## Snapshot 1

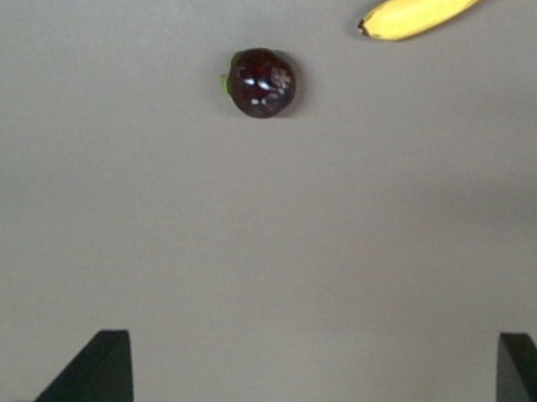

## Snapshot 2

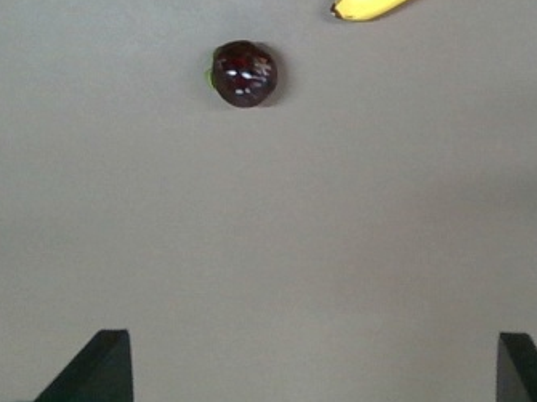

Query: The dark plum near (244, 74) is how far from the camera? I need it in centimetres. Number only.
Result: 54.6
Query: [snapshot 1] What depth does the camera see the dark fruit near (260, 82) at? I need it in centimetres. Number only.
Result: 52.4
